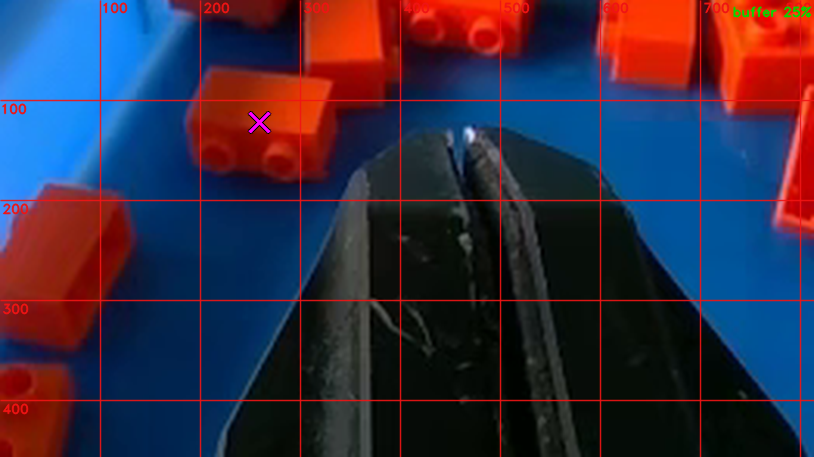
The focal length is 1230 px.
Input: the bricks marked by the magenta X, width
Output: about 3.2 centimetres
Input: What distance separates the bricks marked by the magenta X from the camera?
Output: about 27.0 centimetres
